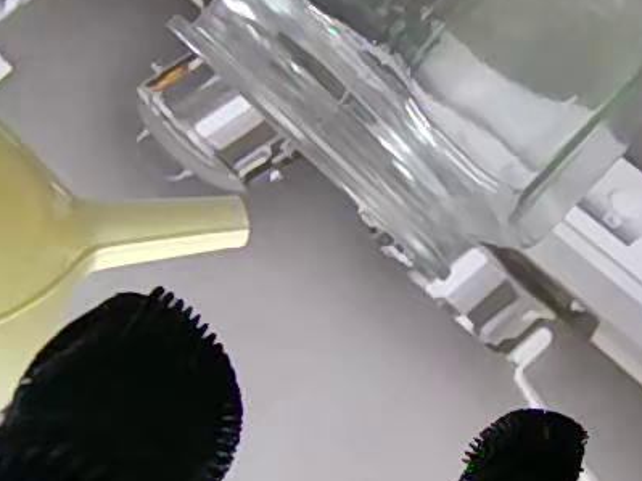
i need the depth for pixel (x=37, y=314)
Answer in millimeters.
approx. 243 millimeters
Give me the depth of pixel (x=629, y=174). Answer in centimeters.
approx. 52.9 centimeters
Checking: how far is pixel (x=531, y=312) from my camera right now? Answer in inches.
approx. 19.8 inches
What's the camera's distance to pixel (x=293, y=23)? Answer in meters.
approx. 0.212 meters
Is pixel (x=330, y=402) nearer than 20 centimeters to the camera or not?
no
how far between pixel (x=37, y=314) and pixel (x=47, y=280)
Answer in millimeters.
approx. 9 millimeters
